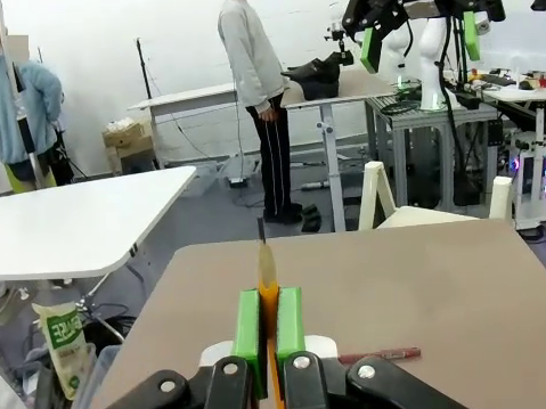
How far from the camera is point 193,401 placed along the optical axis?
102 millimetres

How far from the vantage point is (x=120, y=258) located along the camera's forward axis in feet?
2.487

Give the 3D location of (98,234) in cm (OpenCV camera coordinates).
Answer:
(-39.6, 6.8, 88.3)

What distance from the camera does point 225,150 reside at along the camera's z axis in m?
4.109

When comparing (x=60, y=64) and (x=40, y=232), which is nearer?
(x=40, y=232)

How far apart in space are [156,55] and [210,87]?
0.697m

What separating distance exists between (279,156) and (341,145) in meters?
1.578

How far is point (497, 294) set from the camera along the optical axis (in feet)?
1.606

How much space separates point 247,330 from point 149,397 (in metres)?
0.040

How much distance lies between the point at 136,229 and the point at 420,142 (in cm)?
219.2

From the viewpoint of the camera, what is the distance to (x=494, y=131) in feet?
6.919

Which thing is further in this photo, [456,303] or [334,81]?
[334,81]

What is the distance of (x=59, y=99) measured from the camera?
2.241 metres

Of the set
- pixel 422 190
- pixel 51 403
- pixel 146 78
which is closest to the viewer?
pixel 51 403

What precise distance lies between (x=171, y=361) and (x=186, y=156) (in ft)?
12.624

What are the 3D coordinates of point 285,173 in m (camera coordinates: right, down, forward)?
(0.082, -0.199, 2.678)

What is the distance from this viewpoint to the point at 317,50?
3707mm

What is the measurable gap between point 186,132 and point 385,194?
10.423 feet

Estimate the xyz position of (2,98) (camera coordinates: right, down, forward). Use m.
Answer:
(-1.592, -0.626, 2.023)

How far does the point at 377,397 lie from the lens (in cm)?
9.5

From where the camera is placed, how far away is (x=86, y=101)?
417.1cm

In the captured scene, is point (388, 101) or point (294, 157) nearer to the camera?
point (388, 101)

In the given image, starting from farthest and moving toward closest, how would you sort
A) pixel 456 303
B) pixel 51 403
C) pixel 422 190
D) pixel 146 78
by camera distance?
pixel 146 78 > pixel 422 190 > pixel 51 403 > pixel 456 303
